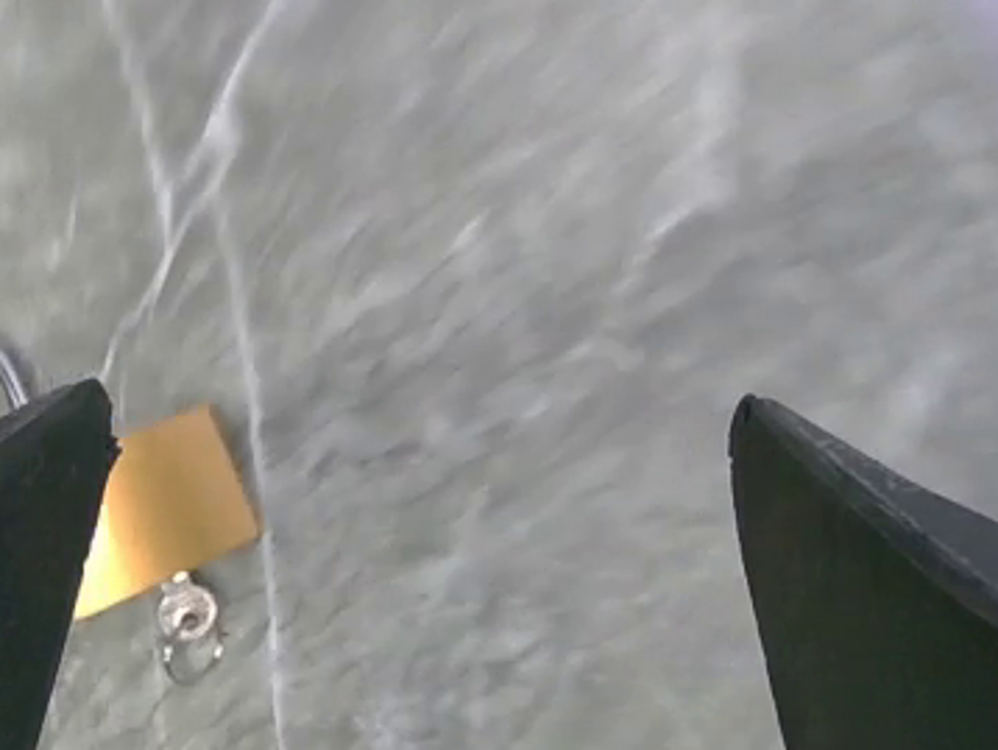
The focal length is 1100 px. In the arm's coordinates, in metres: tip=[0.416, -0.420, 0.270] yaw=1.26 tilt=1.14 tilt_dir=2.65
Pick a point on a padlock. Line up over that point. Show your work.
Padlock: at (177, 511)
Spot straight below the gripper: (190, 485)
Gap right in the image ≈ -0.004 m
Gap up in the image ≈ -0.008 m
Image right, in the arm's axes = (cos(yaw), sin(yaw)) = (cos(1.26), sin(1.26)) = (0.306, 0.952)
Image up, in the arm's axes = (-sin(yaw), cos(yaw)) = (-0.952, 0.306)
Move = gap right × image right + gap up × image up = -0.004 × (0.306, 0.952) + (-0.008) × (-0.952, 0.306) = (0.006, -0.006) m
New position = tip + move = (0.416, -0.420) + (0.006, -0.006) = (0.422, -0.426) m
Distance to move = √(0.006² + (-0.006)²) = 0.008 m
Lined up to begin with (within 0.02 m)? 0.008 < 0.02, so yes
